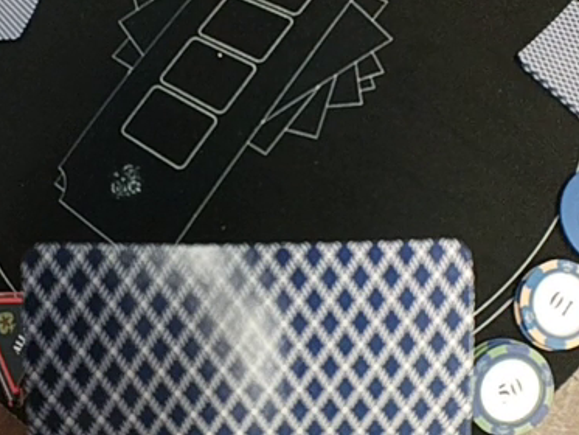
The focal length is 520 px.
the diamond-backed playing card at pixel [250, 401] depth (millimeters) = 64
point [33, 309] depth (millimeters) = 62
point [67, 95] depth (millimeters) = 283
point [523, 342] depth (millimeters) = 212
